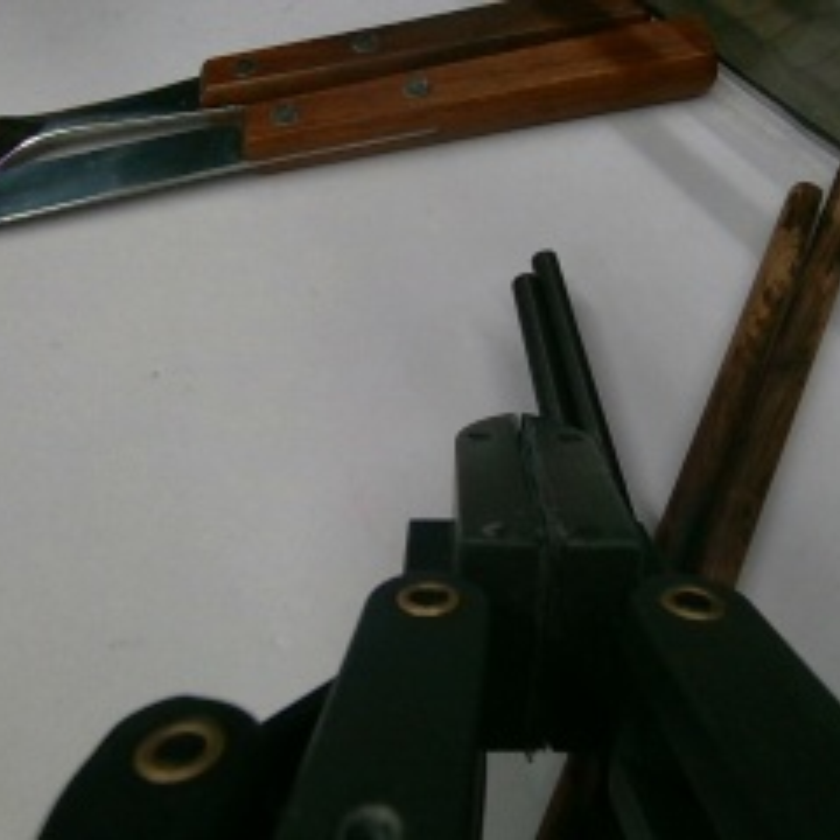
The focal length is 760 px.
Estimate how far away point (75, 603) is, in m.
0.116
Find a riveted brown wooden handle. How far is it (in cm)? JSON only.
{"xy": [635, 64], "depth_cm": 15.2}
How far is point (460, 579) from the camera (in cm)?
6.9
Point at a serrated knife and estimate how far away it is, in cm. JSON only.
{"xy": [449, 78], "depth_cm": 15.5}
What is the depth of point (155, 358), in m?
0.139
